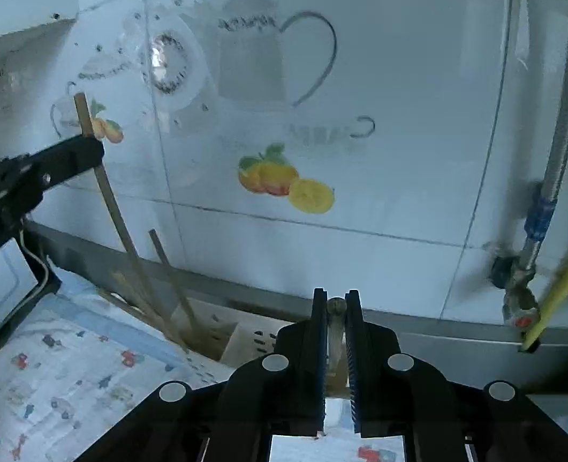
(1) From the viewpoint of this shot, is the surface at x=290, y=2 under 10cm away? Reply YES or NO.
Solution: NO
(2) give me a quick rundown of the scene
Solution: A gripper in the foreground is closed around a light wooden stick-like piece, above a white holder with more wooden pieces in it. The surface below has a floral print, and the tiled wall behind is decorated with fruit and crockery. There's a pipe with a valve on the right and another black gripper-like part at the left edge.
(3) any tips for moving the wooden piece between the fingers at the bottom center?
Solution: Keep a steady grip and lift it straight up so it doesn't catch on the holder or knock the other wooden pieces.
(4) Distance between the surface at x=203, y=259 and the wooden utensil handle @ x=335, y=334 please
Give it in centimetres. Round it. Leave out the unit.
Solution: 33
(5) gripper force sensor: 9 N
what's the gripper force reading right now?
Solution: The gripper force sensor reads 9 N.
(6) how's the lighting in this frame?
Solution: It's fairly dim with a cool bluish cast, though the main objects are still readable.
